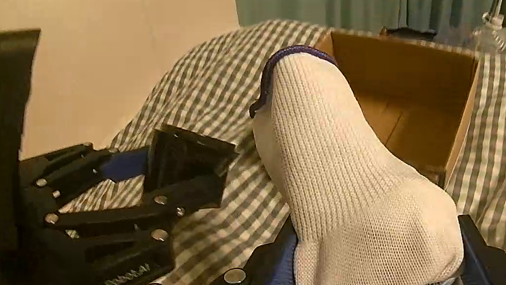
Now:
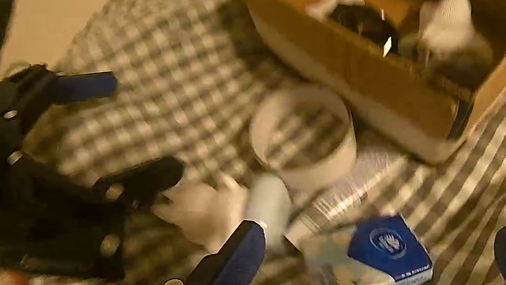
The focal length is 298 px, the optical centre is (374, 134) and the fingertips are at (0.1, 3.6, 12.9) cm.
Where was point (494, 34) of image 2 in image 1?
[443, 117]
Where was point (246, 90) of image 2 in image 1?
[263, 187]
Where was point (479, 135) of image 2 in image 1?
[452, 185]
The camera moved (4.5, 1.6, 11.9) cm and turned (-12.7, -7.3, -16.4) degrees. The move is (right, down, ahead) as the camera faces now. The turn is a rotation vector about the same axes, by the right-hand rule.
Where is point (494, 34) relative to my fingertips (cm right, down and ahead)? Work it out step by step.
Match in image 1: (443, 117)
Lens distortion: too large to triangulate
Estimated depth ≈ 29.2 cm
Right of the camera ≈ 13.0 cm
Down from the camera ≈ -10.9 cm
From the fingertips = (right, down, depth) - fingertips = (13.0, -10.9, 29.2) - (0.1, 3.6, 12.9) = (12.9, -14.5, 16.3) cm
Between the fingers? no
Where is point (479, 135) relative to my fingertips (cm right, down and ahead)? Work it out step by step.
Match in image 1: (452, 185)
Lens distortion: too large to triangulate
Estimated depth ≈ 24.2 cm
Right of the camera ≈ 8.9 cm
Down from the camera ≈ 0.1 cm
From the fingertips = (right, down, depth) - fingertips = (8.9, 0.1, 24.2) - (0.1, 3.6, 12.9) = (8.8, -3.5, 11.3) cm
Between the fingers? no
